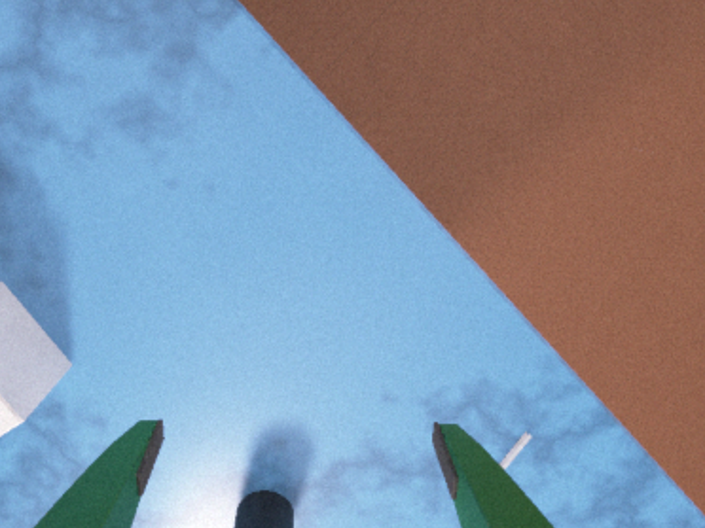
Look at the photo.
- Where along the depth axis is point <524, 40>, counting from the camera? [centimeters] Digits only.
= 87.1
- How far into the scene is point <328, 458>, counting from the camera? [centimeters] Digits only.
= 29.8
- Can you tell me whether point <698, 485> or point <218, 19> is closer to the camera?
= point <218, 19>
